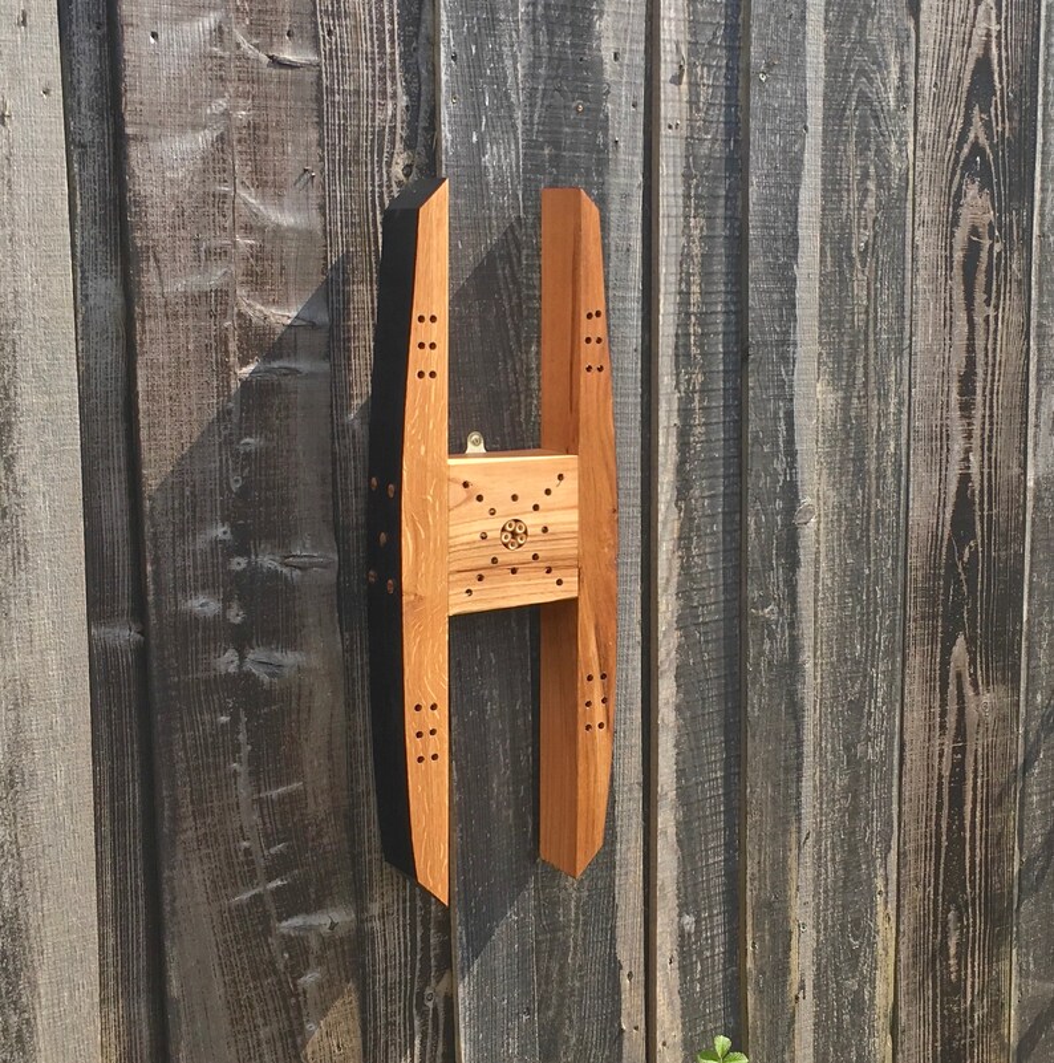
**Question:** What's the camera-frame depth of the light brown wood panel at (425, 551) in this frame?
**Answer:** About 137.4cm.

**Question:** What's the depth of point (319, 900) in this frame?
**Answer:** About 144.5cm.

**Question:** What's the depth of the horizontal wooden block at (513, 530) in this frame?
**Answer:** About 143.0cm.

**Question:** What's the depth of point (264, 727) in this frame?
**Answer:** About 141.5cm.

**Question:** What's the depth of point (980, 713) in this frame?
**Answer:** About 182.3cm.

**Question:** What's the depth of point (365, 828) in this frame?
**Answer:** About 145.7cm.

